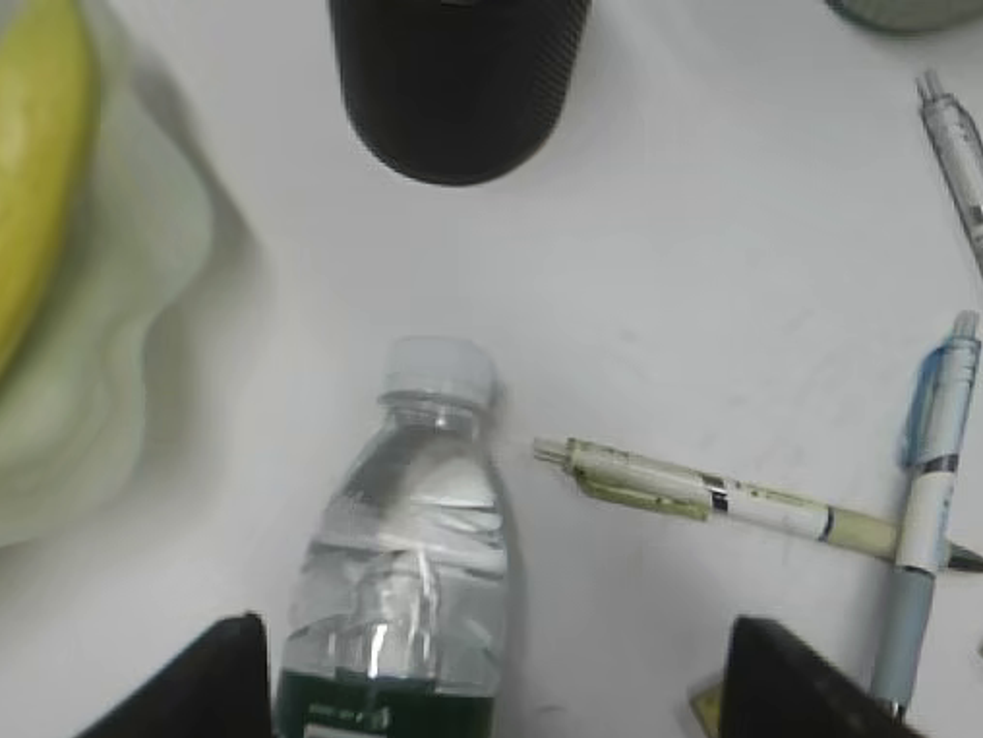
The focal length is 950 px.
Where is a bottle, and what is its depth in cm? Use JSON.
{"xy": [391, 657], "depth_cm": 23.5}
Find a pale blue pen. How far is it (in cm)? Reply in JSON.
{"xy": [947, 378], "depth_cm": 29.8}
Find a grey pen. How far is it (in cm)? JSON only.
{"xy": [947, 121], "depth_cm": 32.3}
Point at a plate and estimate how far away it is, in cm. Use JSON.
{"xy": [49, 450], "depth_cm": 29.2}
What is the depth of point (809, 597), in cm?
29.6
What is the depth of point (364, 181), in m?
0.318
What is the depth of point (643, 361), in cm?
30.9
